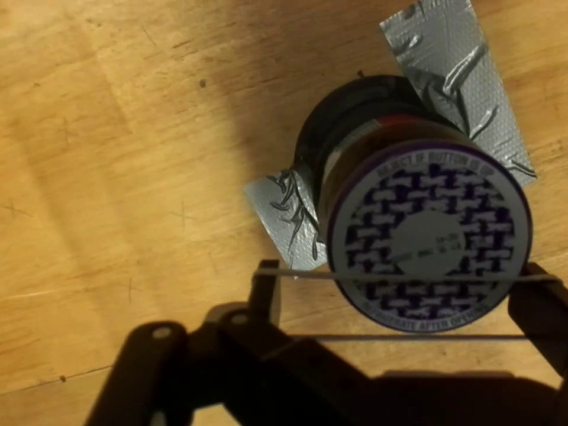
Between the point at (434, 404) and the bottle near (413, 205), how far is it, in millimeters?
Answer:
66mm.
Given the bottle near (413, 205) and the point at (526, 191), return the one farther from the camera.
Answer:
The point at (526, 191).
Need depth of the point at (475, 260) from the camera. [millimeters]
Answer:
139mm.
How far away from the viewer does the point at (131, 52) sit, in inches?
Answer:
10.4in.
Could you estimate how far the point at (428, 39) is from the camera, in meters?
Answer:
0.245m.
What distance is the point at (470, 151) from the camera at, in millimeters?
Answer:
129mm.
